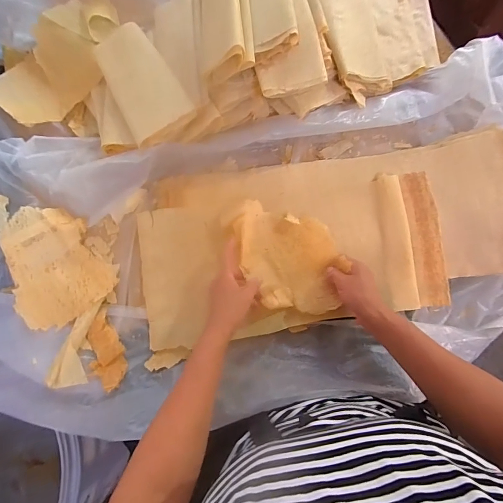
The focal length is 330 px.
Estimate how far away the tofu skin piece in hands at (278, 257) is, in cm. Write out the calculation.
Opposite edges: (239, 263), (351, 263)
Actual size ~ 19.9 cm
Size in the image = 351 - 239 = 112 px
Distance = focal length * actual size / size in the image = 330 * 19.9 / 112 = 58.6 cm
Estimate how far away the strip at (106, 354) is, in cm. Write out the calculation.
Opposite edges: (99, 310), (114, 390)
Actual size ~ 13.4 cm
Size in the image = sqrt((114 - 99)**2 + (390 - 310)**2) = 81 px
Distance = focal length * actual size / size in the image = 330 * 13.4 / 81 = 54.6 cm
